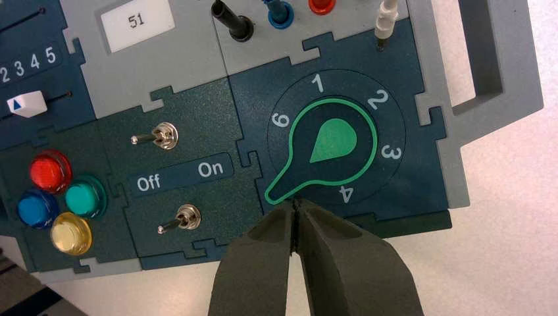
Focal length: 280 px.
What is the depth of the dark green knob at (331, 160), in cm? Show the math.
Actual size ≈ 4.1 cm
Opposite edges: (288, 143), (364, 173)
Apparent size = √((364 − 288)² + (173 − 143)²) = 82 px
Distance = focal length × actual size ÷ apparent size = 280 × 4.1 ÷ 82 = 14.0 cm
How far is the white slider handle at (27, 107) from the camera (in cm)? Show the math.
Actual size ≈ 1.6 cm
Opposite edges: (23, 93), (31, 116)
Apparent size = √((31 − 23)² + (116 − 93)²) = 24 px
Distance = focal length × actual size ÷ apparent size = 280 × 1.6 ÷ 24 = 18.7 cm
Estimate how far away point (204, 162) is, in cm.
17.4
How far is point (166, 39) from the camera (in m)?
0.169
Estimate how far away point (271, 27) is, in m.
0.154
